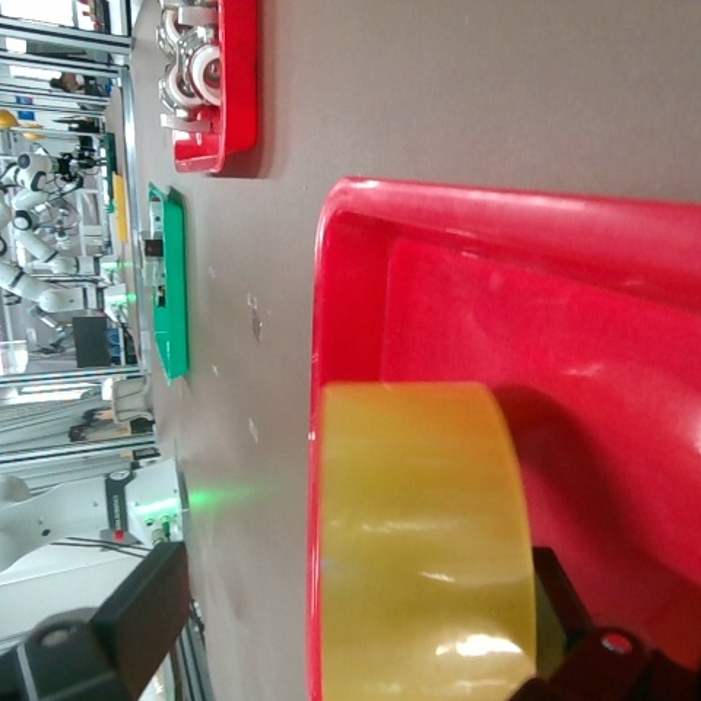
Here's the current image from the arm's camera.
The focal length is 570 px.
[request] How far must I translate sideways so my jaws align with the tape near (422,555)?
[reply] Estimate: 16 millimeters to the right.
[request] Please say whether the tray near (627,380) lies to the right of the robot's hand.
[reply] Yes
